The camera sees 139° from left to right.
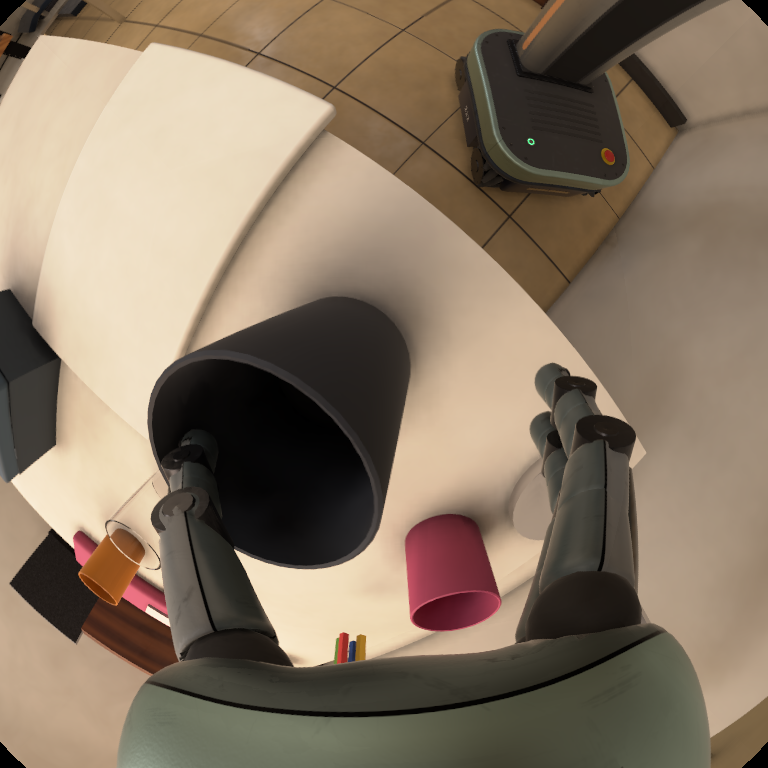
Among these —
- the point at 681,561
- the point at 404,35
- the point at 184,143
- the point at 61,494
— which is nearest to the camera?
the point at 184,143

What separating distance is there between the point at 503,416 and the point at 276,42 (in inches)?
50.60

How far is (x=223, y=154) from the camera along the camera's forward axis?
15.7 centimetres

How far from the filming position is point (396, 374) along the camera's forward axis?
154 mm

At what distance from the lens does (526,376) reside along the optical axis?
0.234m

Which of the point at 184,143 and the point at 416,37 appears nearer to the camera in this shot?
the point at 184,143

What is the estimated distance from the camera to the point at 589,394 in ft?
0.297

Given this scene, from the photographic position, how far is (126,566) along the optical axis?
0.928 ft

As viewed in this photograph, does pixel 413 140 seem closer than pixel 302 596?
No

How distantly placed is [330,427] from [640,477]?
1.591 feet

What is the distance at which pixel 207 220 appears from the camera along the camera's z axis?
0.571 ft

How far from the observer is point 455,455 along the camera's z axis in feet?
0.853

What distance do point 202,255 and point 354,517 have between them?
0.637ft

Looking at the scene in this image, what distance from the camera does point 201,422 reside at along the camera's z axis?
140 millimetres

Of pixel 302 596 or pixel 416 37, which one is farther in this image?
pixel 416 37

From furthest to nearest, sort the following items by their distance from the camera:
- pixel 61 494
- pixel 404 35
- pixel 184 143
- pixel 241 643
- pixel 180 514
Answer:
pixel 404 35 → pixel 61 494 → pixel 184 143 → pixel 180 514 → pixel 241 643

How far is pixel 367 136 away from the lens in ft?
2.377

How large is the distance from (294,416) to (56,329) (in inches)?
11.12

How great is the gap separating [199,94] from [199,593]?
0.944 feet

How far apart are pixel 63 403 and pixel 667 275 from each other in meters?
1.129

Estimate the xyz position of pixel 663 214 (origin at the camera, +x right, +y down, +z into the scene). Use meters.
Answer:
(0.834, -0.506, 0.582)

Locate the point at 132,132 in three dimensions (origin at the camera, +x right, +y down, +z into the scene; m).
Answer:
(-0.203, -0.203, 0.138)

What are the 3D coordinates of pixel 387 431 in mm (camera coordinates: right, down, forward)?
(1, 17, 114)
